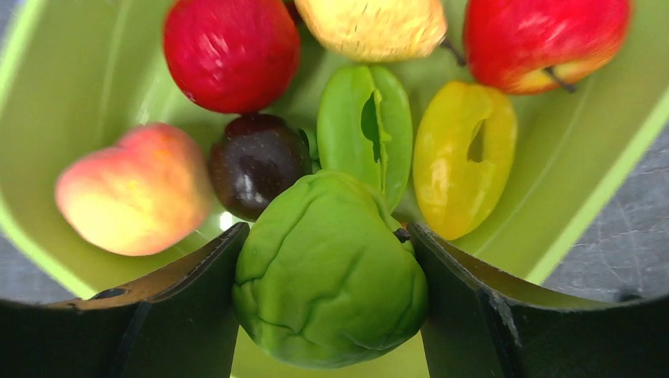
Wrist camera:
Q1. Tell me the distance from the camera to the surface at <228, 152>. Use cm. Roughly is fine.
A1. 19cm

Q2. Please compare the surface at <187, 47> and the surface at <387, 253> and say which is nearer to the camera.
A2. The surface at <387, 253>

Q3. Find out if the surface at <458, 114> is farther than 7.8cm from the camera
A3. Yes

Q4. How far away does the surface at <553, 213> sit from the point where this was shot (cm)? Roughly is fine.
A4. 18cm

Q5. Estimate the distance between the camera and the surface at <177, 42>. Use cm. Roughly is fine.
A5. 17cm

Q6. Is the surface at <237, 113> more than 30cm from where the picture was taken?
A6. No

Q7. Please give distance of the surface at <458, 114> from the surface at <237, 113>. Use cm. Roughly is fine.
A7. 13cm

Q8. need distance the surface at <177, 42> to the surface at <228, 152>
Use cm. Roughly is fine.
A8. 6cm

